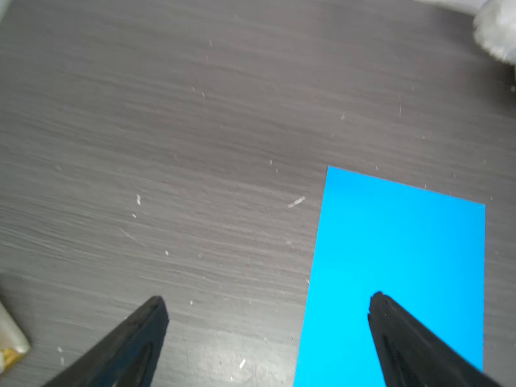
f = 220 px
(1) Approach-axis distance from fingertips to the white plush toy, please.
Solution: 22.7 centimetres.
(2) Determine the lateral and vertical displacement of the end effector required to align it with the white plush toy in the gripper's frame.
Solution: Right 27.0 centimetres, up 12.4 centimetres.
